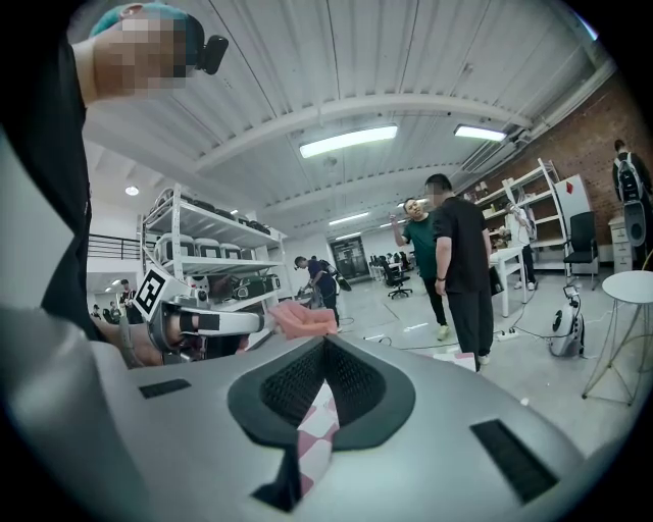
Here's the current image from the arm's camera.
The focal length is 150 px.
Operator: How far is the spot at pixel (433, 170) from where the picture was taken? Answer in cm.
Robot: Roughly 293.0 cm from the viewpoint.
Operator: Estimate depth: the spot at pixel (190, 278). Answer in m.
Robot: Its depth is about 1.374 m.
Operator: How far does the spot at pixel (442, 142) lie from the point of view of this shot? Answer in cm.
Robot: Depth: 203.1 cm.
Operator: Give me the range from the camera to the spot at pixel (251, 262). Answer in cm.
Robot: About 169.1 cm.
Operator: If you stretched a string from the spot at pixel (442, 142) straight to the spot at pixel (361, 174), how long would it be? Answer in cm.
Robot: Approximately 174.9 cm.
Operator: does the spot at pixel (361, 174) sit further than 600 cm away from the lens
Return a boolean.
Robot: false
